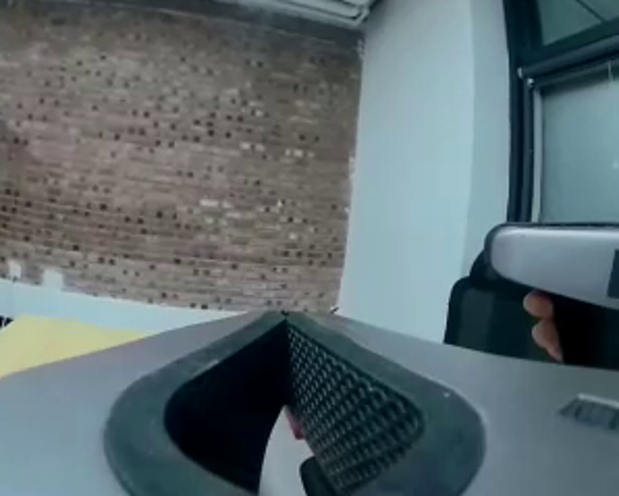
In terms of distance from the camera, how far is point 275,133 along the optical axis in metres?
1.972

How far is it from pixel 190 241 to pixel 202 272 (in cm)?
22.4

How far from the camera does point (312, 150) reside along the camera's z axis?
207.6 cm

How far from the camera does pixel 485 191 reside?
1.207 m

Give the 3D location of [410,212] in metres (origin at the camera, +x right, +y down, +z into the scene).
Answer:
(0.516, -0.167, 1.582)

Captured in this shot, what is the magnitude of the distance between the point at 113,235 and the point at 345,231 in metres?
1.580

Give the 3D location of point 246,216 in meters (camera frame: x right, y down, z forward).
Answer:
(-0.415, -0.197, 2.039)

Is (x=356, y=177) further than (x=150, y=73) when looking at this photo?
Yes

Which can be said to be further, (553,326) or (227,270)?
(227,270)

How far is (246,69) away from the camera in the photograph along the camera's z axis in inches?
71.34

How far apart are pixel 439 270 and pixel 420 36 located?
3.969 feet

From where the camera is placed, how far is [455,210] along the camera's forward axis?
4.157 feet

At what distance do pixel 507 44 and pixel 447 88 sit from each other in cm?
36.7

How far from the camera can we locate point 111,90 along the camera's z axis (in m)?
1.579

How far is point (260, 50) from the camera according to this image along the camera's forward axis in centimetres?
180.9

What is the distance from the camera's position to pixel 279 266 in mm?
2183

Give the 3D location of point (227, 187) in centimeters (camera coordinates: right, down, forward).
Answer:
(-53.1, -37.8, 195.9)

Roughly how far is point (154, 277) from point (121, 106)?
113.1cm

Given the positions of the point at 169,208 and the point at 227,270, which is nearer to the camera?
the point at 169,208

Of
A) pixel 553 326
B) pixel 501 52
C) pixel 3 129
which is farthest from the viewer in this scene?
pixel 3 129

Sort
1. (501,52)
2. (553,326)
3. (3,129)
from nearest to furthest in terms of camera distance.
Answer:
1. (553,326)
2. (501,52)
3. (3,129)

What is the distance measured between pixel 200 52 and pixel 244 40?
0.317 meters

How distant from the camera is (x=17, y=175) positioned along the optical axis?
1513 millimetres
